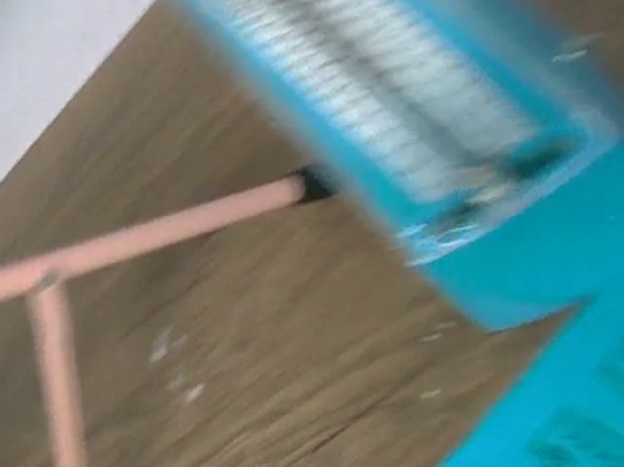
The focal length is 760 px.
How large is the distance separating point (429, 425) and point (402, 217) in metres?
0.103

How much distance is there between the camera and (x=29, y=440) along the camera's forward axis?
506 mm

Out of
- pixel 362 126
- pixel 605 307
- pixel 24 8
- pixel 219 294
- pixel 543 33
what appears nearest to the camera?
pixel 362 126

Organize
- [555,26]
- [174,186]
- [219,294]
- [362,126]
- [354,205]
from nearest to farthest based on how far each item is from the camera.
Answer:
[362,126] → [555,26] → [354,205] → [219,294] → [174,186]

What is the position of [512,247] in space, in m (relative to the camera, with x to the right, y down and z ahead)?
(0.071, 0.005, 0.268)

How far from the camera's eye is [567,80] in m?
0.240

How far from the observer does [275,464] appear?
363 millimetres

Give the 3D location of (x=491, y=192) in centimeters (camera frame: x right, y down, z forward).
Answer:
(6.0, -1.4, 25.4)

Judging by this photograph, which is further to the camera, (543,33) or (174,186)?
(174,186)

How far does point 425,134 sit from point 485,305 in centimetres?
8.9

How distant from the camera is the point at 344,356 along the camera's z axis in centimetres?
35.8

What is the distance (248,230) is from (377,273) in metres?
0.101

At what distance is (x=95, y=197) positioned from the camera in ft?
1.821

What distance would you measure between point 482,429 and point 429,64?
0.156m

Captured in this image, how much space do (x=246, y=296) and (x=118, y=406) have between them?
0.115 metres

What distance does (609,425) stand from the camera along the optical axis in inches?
10.62

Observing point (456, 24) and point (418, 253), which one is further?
point (418, 253)

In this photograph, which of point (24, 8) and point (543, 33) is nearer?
point (543, 33)

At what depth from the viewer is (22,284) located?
310 mm

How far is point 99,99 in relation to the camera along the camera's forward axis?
60.1 cm

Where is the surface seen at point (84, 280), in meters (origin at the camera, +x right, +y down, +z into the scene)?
(-0.161, 0.033, 0.527)

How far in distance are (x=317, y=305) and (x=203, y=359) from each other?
83 millimetres

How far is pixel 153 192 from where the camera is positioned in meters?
0.509
